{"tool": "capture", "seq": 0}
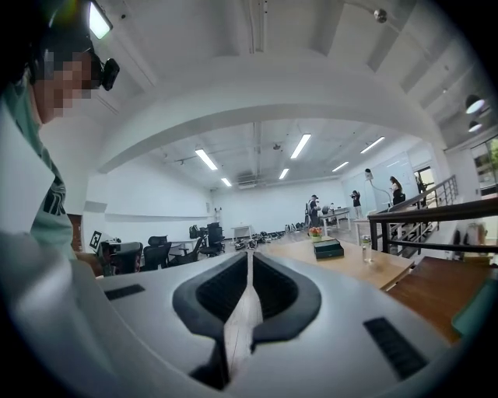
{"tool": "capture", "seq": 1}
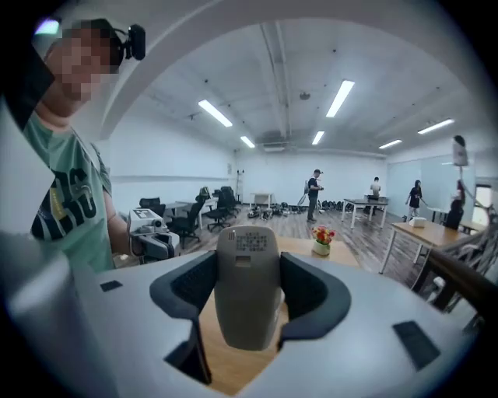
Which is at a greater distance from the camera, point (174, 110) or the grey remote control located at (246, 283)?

point (174, 110)

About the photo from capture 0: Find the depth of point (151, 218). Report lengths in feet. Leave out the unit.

8.2

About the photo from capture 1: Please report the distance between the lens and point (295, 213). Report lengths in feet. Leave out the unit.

15.2

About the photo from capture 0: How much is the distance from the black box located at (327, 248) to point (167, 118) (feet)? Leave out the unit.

6.9

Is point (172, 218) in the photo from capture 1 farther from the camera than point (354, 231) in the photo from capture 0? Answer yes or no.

No.

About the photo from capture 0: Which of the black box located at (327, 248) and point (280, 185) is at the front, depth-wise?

black box located at (327, 248)

